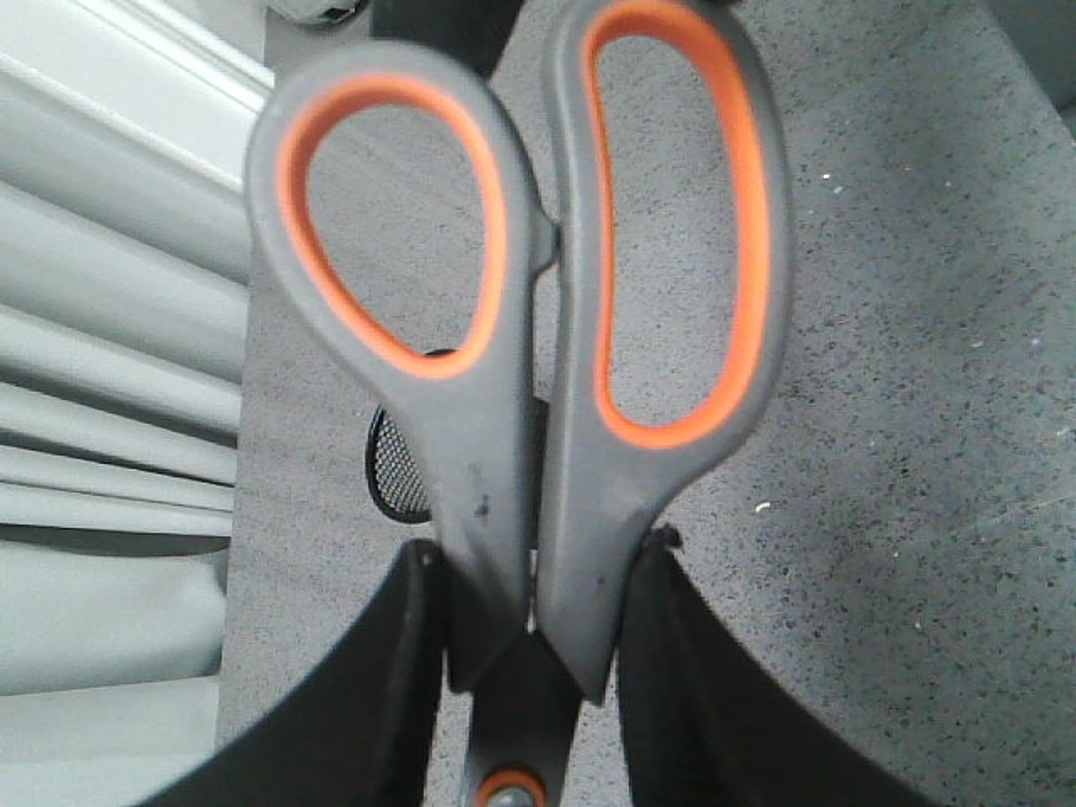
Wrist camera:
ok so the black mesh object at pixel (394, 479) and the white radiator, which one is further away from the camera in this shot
white radiator
